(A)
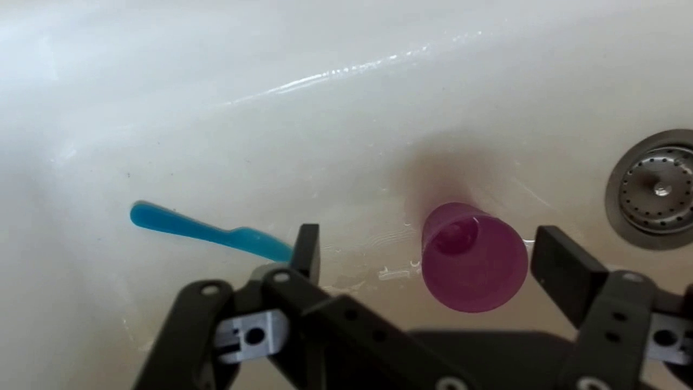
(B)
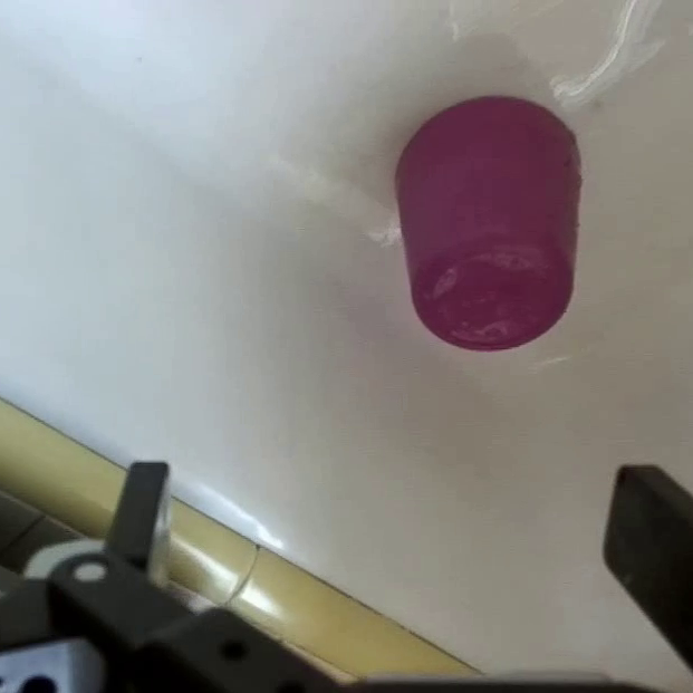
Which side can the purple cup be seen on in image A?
Right.

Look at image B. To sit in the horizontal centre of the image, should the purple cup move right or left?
Left.

